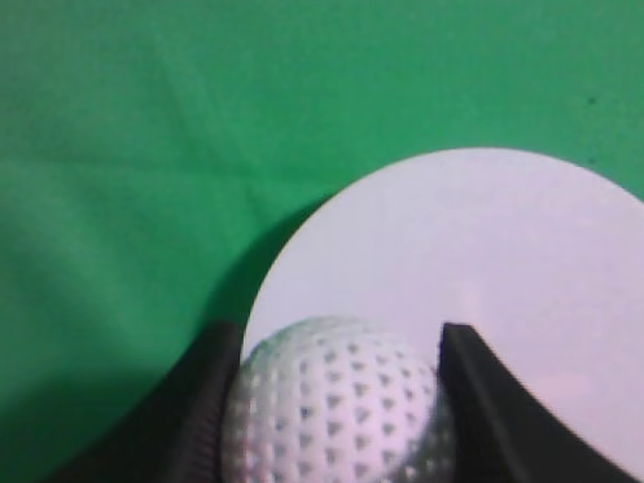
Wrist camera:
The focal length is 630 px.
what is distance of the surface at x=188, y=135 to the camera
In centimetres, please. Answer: around 20.4 cm
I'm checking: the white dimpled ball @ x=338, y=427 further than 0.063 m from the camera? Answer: yes
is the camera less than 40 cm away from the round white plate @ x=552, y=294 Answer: yes
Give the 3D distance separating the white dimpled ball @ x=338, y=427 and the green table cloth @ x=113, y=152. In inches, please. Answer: around 6.0 in
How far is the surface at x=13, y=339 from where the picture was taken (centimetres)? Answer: around 21.8 cm
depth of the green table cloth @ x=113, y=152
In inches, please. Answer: around 8.3 in
